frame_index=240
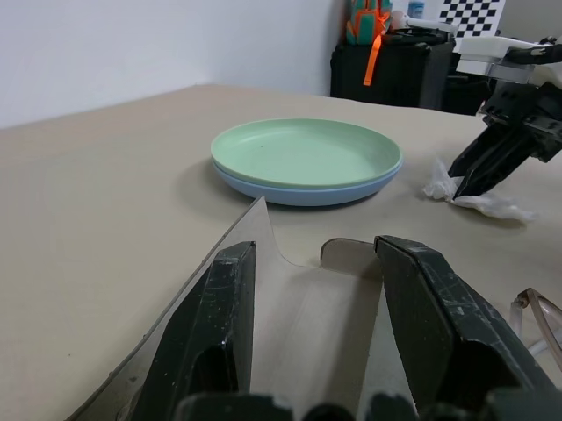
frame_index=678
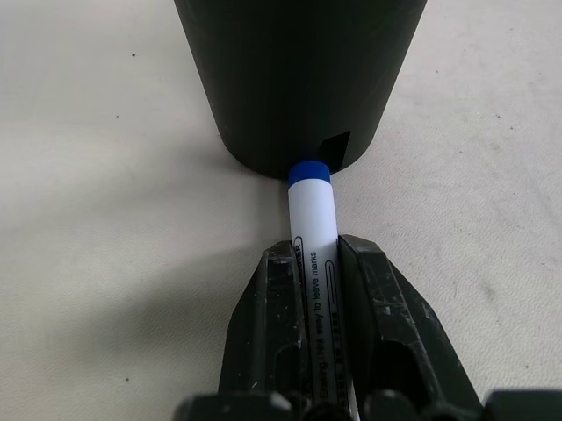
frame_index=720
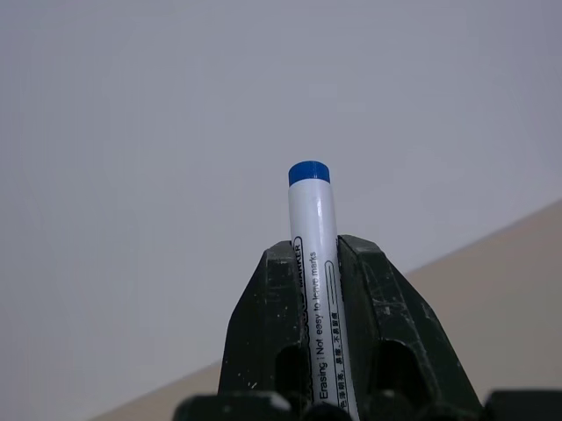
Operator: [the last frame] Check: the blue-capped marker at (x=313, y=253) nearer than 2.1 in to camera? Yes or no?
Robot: No.
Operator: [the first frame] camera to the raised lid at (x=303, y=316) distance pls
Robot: It's 7.2 in away.
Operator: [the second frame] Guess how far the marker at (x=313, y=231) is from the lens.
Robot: I'd say 3.8 in.
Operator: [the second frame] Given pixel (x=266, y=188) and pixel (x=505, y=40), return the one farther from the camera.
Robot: Pixel (x=505, y=40) is deeper.
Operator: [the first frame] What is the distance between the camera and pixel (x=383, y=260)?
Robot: 3.9 in from the camera.
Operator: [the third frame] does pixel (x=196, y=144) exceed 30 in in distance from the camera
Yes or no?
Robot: No.
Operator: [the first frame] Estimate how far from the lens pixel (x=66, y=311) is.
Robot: About 7.6 in from the camera.
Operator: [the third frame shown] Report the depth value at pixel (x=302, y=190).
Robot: Looks like 4.2 in.
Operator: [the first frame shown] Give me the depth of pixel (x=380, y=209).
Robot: About 11.6 in from the camera.
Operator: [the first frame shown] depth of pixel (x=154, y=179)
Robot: About 13.5 in from the camera.
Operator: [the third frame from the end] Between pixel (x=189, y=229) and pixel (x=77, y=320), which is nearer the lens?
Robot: That's pixel (x=77, y=320).
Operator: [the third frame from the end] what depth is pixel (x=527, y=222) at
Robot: 10.8 in from the camera.
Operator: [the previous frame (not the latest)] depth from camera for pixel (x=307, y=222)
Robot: The camera is 3.8 in from pixel (x=307, y=222).
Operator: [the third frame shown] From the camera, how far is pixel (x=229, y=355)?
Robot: Depth: 2.5 in.
